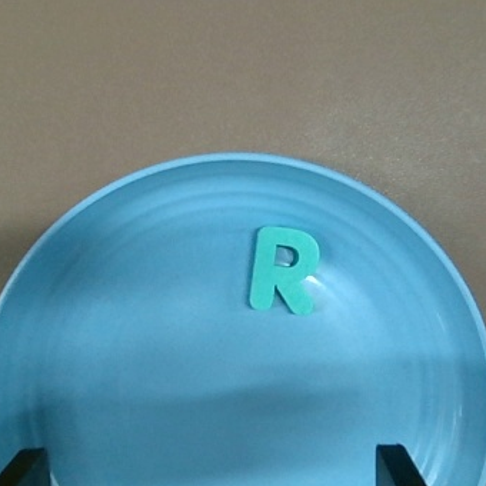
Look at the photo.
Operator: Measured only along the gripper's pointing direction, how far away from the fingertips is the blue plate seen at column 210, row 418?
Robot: About 62mm.
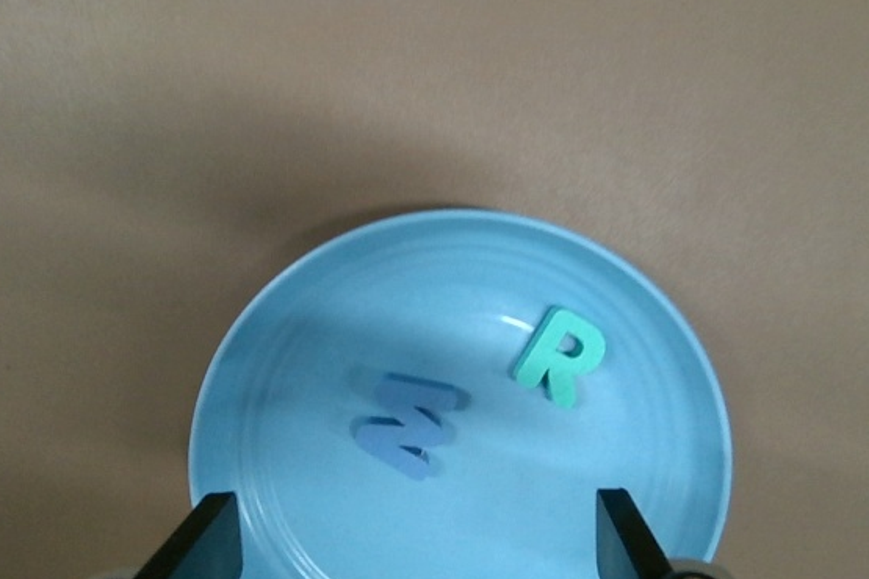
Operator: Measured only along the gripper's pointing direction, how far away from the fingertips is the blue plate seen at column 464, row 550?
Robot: About 74mm.
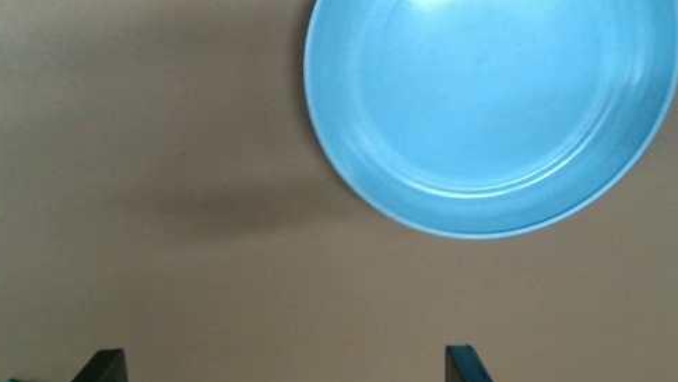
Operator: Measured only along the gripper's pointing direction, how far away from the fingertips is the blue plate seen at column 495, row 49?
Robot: About 148mm.
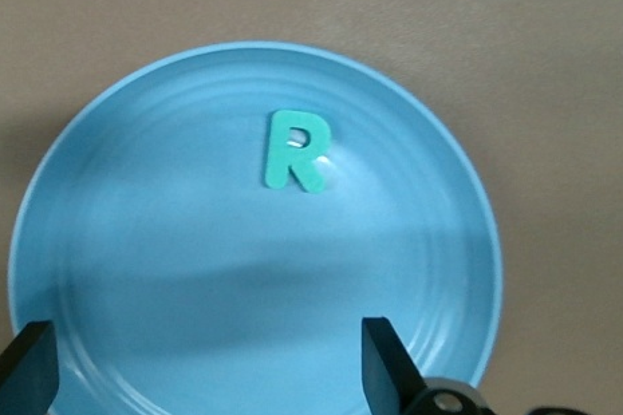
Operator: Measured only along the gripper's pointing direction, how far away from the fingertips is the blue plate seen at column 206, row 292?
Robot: About 61mm.
